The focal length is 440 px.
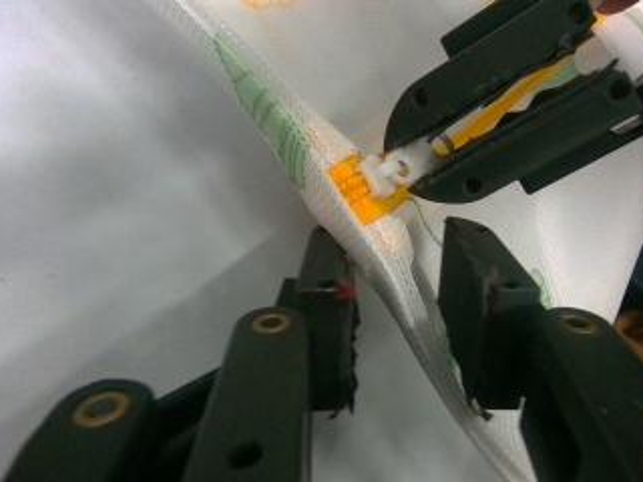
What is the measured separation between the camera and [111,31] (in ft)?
0.40

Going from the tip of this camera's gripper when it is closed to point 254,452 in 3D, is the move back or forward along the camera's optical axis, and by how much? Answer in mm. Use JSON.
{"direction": "back", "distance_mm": 62}

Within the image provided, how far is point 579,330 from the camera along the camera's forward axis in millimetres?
63

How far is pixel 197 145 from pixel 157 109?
0.045 feet

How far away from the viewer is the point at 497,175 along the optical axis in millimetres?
111

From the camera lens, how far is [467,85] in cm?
9.8

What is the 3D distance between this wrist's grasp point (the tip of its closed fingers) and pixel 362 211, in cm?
2.3

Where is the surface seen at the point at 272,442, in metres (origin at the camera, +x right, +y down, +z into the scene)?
(-0.005, 0.023, 0.050)

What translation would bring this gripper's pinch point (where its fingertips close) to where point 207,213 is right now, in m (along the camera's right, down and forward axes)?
(-0.050, -0.015, 0.009)

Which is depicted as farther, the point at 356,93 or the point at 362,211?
the point at 356,93

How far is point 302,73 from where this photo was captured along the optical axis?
13.3 cm

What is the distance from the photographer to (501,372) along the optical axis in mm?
73

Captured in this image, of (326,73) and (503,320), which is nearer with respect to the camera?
(503,320)

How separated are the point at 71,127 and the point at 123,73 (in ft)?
0.07

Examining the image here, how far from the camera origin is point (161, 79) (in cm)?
12.5

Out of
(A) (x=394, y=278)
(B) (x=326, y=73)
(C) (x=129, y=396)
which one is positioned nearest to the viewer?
(C) (x=129, y=396)

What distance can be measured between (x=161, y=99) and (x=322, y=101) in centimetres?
4.5

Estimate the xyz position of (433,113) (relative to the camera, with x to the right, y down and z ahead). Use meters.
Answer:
(0.026, -0.030, 0.100)

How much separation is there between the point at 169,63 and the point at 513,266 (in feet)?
0.33

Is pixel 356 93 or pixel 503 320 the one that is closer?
pixel 503 320

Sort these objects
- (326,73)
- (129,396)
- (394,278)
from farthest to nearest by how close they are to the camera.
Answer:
(326,73), (394,278), (129,396)

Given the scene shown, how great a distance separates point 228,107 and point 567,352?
98mm

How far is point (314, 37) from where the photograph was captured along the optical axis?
0.460 feet

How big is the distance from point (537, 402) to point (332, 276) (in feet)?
0.13

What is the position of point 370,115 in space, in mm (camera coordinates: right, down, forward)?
(17, -42, 144)

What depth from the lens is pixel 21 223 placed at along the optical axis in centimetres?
10.2
